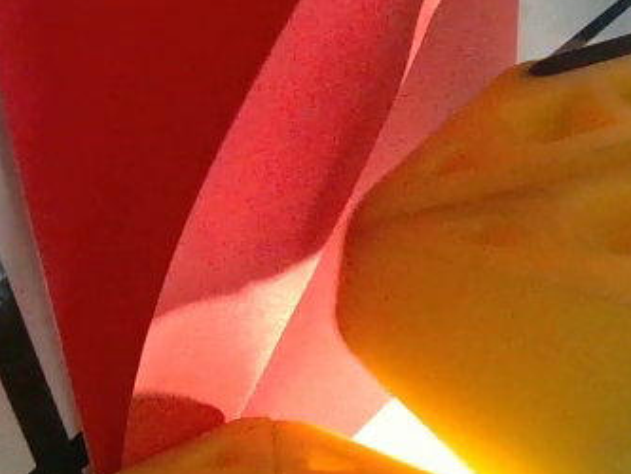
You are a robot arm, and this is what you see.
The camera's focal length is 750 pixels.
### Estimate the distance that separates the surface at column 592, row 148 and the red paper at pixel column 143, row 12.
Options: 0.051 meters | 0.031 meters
0.051 meters

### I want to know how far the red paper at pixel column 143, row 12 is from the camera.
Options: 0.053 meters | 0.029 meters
0.053 meters

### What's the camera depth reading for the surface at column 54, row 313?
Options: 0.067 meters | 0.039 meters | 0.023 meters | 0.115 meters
0.067 meters

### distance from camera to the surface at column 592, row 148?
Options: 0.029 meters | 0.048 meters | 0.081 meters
0.081 meters

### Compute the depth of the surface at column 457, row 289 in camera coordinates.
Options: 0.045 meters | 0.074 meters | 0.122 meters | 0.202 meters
0.074 meters

